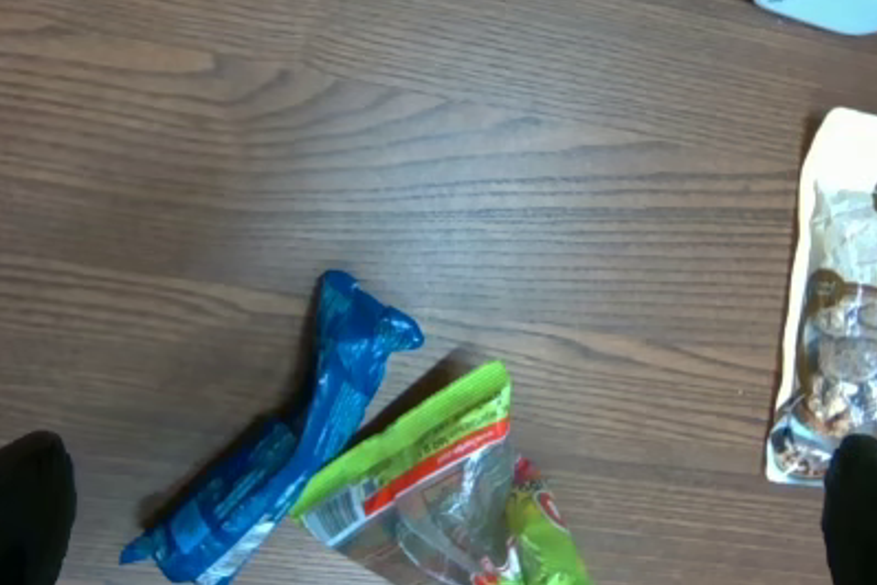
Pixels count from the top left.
To get my fingers lined up with the blue packet, which way and how far do I move sideways? Tell me briefly.
Just about 11.4 cm left.

which way in the cam pic up or down so the jaws face the blue packet
Answer in a sentence.
Go down.

How far ahead of your fingertips is the blue packet, counting only the way the gripper faces? Tell me briefly.
About 16.8 cm.

